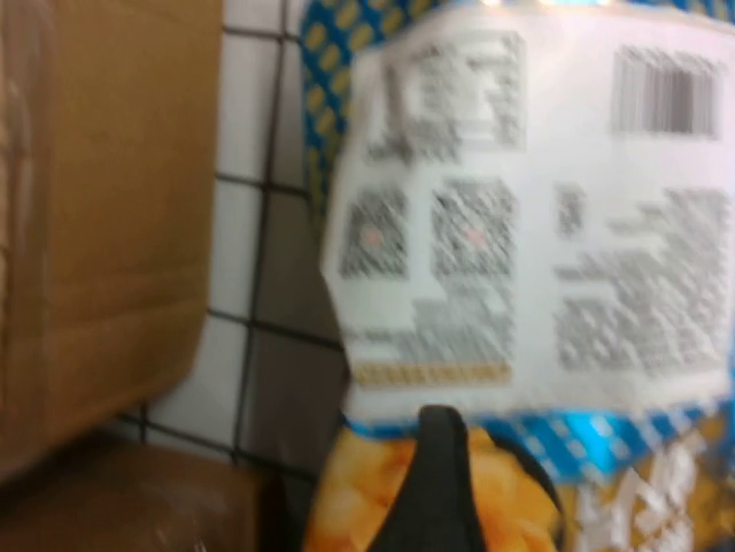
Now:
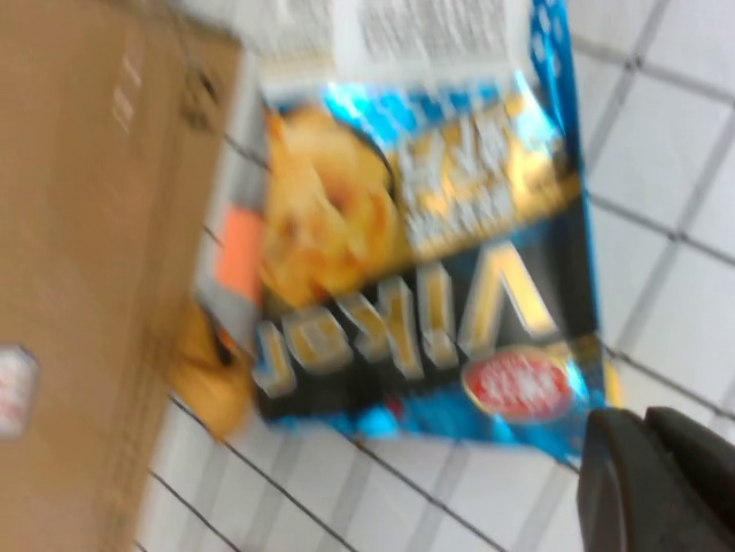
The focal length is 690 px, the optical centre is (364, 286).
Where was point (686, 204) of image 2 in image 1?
out of view
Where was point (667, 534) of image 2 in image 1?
on the gripper
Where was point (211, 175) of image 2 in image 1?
out of view
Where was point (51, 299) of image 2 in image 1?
out of view
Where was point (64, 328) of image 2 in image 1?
out of view
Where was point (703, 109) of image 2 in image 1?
out of view
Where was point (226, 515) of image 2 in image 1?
out of view
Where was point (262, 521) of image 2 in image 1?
out of view
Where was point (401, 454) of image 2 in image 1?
out of view
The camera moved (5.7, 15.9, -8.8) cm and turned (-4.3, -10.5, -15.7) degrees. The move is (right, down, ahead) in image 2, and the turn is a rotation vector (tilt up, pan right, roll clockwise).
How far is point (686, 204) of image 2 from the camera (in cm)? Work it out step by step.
Match in image 1: out of view, so can't triangulate
Depth ~ 25.1 cm
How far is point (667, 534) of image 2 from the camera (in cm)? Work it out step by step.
Match in image 1: it moves with the camera, so can't triangulate
Depth ~ 7.5 cm
